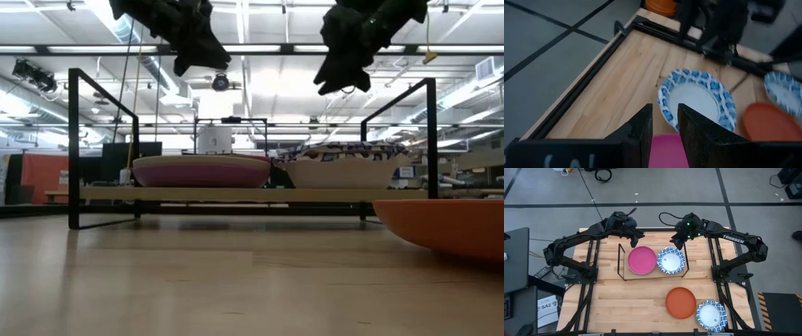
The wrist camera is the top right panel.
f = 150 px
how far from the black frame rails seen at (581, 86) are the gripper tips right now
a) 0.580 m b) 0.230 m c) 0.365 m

c)

